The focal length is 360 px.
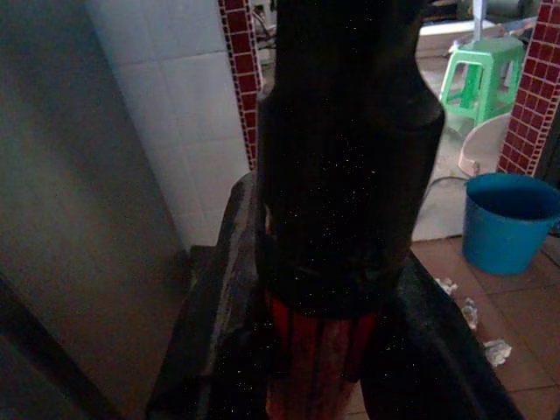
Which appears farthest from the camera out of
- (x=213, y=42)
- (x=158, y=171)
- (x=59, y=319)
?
(x=158, y=171)

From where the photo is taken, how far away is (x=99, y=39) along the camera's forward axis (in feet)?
2.952

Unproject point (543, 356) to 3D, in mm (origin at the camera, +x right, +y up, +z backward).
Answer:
(669, -382, -913)

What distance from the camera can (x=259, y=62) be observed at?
0.944 metres

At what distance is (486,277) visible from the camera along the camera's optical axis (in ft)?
3.726

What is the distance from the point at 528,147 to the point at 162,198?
3.953 ft

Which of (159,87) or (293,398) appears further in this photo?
(159,87)

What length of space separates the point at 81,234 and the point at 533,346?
1.103 metres

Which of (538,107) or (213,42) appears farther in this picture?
(538,107)

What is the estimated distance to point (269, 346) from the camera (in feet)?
0.213

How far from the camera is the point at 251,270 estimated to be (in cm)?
6.3

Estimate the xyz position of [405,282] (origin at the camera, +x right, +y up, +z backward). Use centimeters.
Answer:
(2.2, -1.3, -6.4)

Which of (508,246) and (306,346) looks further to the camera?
(508,246)

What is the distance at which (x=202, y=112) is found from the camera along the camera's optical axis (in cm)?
101.1

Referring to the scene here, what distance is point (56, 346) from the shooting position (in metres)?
0.524

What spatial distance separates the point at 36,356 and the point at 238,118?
0.726 m

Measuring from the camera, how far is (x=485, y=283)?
111.9 centimetres

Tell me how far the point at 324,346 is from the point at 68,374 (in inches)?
25.82

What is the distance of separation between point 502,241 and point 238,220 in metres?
1.170

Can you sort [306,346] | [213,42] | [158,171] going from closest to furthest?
[306,346]
[213,42]
[158,171]

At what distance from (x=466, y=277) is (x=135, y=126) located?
111.5 cm

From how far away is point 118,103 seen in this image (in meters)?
0.866

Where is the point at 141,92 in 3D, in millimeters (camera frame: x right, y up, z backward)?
(-382, 312, -974)
